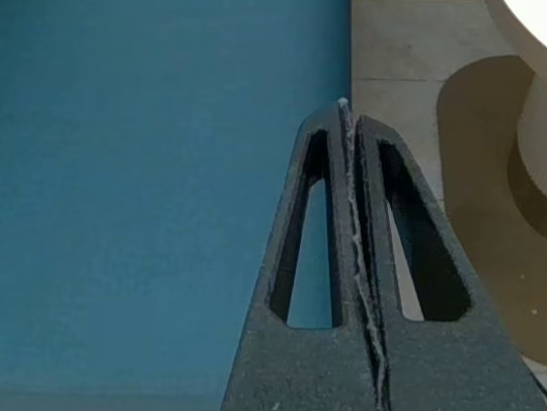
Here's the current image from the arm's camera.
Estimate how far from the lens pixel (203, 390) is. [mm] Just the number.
542

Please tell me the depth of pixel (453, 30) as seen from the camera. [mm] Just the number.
1485

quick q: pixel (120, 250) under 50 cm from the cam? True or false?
false

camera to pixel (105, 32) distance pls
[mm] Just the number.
829

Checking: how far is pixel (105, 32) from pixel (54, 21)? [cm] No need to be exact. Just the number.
8

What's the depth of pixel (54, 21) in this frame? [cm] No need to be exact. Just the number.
85

